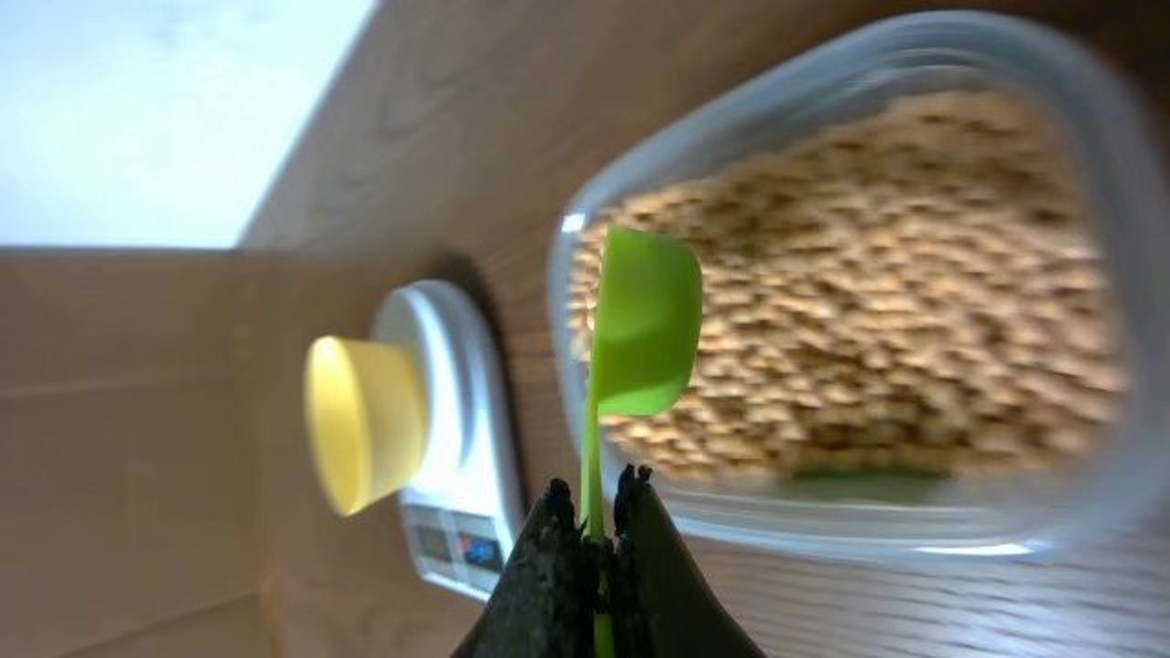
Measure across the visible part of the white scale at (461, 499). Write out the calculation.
True span ≈ 21.4 cm
Edges: (424, 283), (476, 596)
Span in the image = √((476 - 424)² + (596 - 283)²) = 317 px
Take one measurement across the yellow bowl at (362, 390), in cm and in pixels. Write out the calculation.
True span ≈ 10.0 cm
Edges: (355, 341), (379, 498)
Span in the image = √((379 - 355)² + (498 - 341)²) = 159 px
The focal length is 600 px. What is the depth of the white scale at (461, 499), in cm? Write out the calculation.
Depth = focal length × true span / span in the image = 600 × 21.4 / 317 = 40.5 cm
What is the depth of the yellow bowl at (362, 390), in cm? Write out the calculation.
Depth = focal length × true span / span in the image = 600 × 10.0 / 159 = 37.7 cm
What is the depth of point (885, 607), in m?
0.204
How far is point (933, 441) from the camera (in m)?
0.144
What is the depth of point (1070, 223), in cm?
11.9
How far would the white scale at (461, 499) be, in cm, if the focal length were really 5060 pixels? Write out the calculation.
Depth = focal length × true span / span in the image = 5060 × 21.4 / 317 = 341.6 cm
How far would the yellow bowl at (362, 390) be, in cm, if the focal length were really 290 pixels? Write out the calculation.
Depth = focal length × true span / span in the image = 290 × 10.0 / 159 = 18.2 cm
